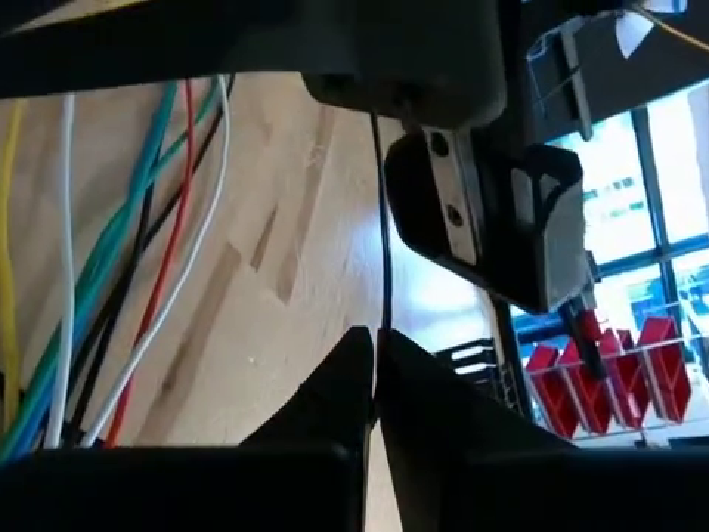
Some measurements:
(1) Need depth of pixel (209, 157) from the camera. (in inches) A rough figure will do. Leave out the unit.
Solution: 8
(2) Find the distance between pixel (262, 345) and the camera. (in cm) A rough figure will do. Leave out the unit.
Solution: 18
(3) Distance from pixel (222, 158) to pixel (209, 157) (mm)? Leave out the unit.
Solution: 9
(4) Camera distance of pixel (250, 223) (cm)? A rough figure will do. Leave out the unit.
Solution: 20
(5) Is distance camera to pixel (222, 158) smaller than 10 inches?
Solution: yes
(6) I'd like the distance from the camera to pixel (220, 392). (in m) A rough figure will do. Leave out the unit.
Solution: 0.16
